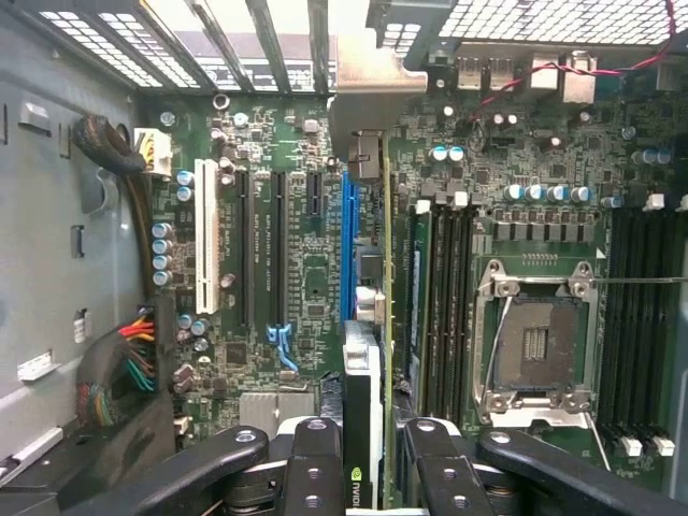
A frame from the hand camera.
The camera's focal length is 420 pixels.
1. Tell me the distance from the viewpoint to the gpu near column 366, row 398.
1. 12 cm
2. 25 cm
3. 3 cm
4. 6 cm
1
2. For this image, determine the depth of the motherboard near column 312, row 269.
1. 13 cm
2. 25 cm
2
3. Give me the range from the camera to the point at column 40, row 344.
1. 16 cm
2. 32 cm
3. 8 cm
1
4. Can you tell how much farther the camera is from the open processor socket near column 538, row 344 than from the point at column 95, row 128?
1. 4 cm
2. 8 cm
2
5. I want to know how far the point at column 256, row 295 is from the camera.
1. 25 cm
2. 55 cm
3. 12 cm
1
